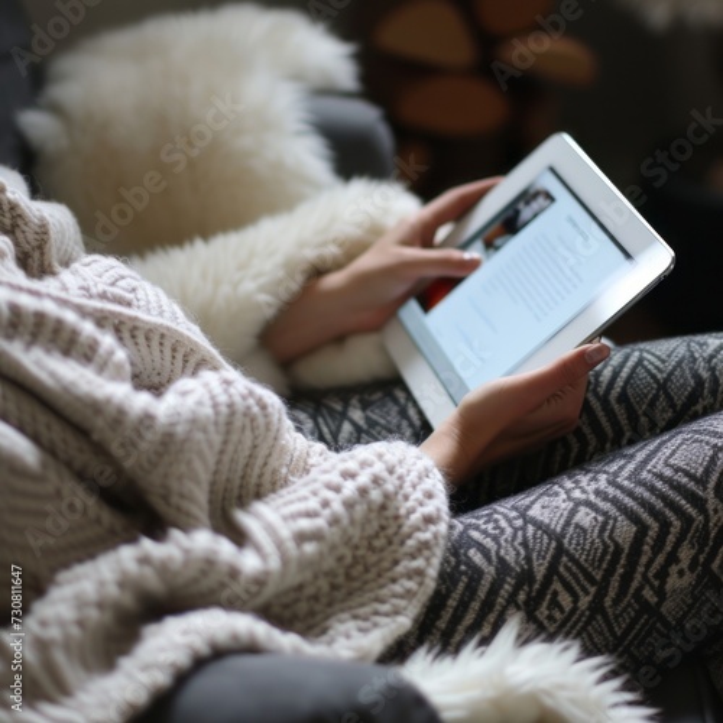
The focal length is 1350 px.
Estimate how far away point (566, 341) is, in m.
0.833
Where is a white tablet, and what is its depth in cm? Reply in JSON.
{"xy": [528, 278], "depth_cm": 87.7}
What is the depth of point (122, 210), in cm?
102.3
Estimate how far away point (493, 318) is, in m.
0.883
